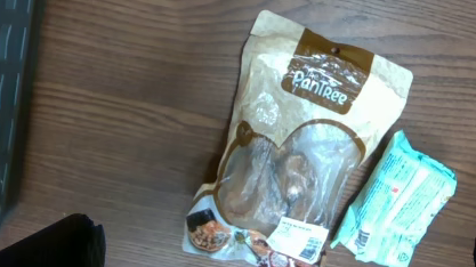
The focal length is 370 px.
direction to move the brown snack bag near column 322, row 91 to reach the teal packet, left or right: right
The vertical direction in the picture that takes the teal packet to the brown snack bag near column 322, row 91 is up.
